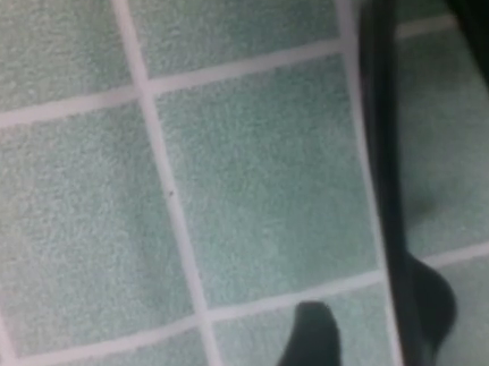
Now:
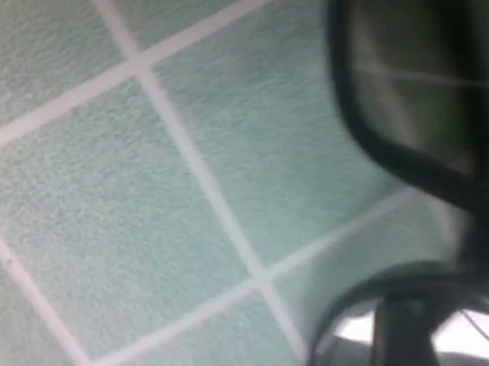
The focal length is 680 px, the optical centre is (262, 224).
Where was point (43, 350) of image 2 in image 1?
[172, 285]
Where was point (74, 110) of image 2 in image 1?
[277, 69]
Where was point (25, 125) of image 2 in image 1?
[231, 70]
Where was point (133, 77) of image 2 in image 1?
[338, 55]
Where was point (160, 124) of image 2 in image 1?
[347, 104]
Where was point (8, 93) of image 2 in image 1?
[227, 37]
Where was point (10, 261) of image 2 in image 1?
[172, 193]
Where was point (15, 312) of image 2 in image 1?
[160, 241]
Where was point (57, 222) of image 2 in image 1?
[226, 168]
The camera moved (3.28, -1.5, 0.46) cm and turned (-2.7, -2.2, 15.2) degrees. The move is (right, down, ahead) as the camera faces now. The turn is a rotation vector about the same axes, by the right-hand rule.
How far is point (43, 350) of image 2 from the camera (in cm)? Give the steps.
Same point in image 1: (172, 285)
Lens distortion: small
Without the rotation = (172, 285) rotated by (2.7, 2.2, -15.2) degrees = (213, 271)
Shift in x = 213 − 43 = 170 px
Pixels from centre = 213 − 262 = -49 px
Depth = (focal length × move right − pixels from centre × move ahead) / shift = (680 × 3.28 − (-49) × 0.46) / 170 = (2230.4 − (-22.54)) / 170 = 2252.94 / 170 = 13.3 cm
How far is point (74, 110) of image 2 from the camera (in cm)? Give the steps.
Same point in image 1: (277, 69)
Lens distortion: small
Without the rotation = (277, 69) rotated by (2.7, 2.2, -15.2) degrees = (257, 33)
Shift in x = 257 − 74 = 183 px
Pixels from centre = 257 − 262 = -5 px
Depth = (focal length × move right − pixels from centre × move ahead) / shift = (680 × 3.28 − (-5) × 0.46) / 183 = (2230.4 − (-2.3)) / 183 = 2232.7 / 183 = 12.2 cm
